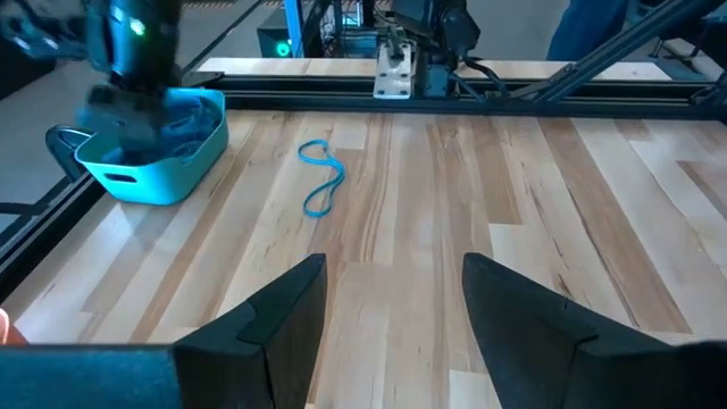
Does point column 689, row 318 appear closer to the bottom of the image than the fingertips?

yes

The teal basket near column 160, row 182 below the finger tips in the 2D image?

no

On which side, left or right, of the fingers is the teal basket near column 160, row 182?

left

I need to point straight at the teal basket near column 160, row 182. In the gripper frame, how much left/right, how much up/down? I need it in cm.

left by 20.9, then down by 4.2

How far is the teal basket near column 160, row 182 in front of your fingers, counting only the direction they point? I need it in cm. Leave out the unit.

24.3

